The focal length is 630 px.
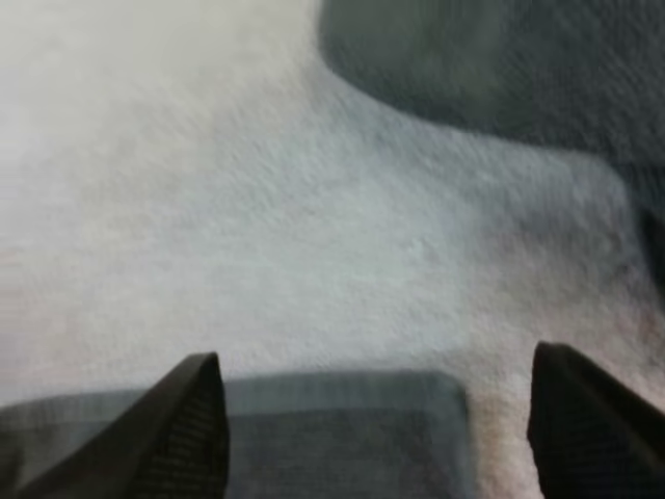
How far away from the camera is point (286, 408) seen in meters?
0.253

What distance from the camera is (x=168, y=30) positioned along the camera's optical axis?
1.040 feet

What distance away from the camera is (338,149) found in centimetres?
25.3

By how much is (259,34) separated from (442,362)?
0.543 ft

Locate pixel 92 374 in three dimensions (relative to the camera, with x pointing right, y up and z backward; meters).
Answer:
(-0.124, -0.058, -0.319)

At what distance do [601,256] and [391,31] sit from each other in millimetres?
99

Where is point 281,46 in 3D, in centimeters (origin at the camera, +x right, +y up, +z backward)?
(-2.5, 9.2, -27.5)

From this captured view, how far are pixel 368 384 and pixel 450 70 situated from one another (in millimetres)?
114

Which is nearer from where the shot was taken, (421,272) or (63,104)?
(421,272)

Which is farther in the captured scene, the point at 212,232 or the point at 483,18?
the point at 212,232

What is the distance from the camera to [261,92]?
10.98 inches

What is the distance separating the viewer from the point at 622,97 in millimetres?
154

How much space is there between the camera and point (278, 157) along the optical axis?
0.884 feet

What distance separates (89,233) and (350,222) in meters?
0.162

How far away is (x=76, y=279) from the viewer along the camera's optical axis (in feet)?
1.103

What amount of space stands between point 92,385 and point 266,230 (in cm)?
12.8

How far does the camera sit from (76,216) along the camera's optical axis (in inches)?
13.49

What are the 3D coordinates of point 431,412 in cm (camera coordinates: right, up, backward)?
(3.2, -5.3, -21.9)

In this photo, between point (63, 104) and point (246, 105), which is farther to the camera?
point (63, 104)

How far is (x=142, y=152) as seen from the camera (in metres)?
0.319

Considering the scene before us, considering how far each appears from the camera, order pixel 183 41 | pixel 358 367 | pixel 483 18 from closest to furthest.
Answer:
pixel 483 18
pixel 358 367
pixel 183 41

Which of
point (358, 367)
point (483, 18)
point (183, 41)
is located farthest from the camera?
point (183, 41)

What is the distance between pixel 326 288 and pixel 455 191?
0.208 ft
